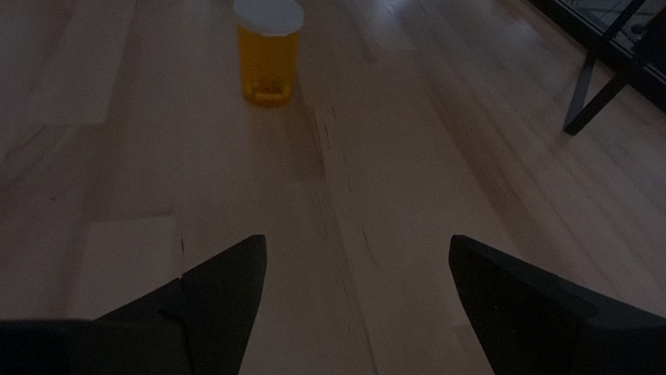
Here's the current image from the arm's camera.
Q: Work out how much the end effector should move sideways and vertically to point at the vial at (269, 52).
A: Left: 5.1 centimeters, up: 6.1 centimeters.
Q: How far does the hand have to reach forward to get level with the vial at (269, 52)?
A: 14.1 centimeters.
